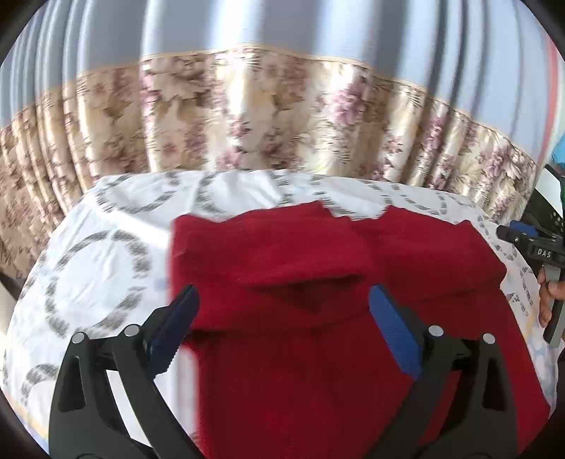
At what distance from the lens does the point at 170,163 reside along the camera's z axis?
51.4cm

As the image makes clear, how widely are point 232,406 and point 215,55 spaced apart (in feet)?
1.993

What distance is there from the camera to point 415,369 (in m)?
0.055

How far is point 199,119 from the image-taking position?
1.651 feet

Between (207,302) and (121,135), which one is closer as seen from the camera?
(207,302)

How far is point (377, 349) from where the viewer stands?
15.7 cm

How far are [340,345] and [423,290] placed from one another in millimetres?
119

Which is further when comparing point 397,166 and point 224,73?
point 397,166

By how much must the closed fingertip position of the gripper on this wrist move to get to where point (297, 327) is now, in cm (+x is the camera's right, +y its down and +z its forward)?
(1.2, 4.6, 3.1)

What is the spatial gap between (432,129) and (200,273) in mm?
657

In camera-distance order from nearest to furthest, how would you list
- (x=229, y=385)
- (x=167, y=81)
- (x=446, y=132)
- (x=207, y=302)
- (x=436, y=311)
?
(x=229, y=385) → (x=207, y=302) → (x=436, y=311) → (x=167, y=81) → (x=446, y=132)

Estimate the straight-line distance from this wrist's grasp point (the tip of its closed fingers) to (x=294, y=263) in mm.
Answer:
63

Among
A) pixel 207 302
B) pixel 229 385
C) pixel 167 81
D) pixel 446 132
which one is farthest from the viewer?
pixel 446 132

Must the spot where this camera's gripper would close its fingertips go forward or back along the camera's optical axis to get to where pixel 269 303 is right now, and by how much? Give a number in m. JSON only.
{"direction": "forward", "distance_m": 0.036}

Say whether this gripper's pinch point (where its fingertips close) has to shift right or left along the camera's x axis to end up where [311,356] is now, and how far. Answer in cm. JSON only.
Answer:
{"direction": "right", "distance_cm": 2.3}

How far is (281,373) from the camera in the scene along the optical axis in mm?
138

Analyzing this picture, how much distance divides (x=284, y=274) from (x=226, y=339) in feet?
0.239

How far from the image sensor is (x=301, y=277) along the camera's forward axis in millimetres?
180

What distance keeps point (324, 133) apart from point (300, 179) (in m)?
0.180

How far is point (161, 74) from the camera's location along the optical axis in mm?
352

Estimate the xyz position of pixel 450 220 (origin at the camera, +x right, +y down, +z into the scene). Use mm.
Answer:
(358, -12, 366)

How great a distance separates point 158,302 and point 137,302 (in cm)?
2.5

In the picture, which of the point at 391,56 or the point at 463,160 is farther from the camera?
the point at 463,160

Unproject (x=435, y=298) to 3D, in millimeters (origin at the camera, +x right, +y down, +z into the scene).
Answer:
(176, 84, 197)

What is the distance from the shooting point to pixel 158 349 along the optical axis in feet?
0.208

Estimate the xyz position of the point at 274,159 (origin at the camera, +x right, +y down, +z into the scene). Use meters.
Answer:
(-0.021, -0.179, 0.566)

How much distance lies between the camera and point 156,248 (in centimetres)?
23.0
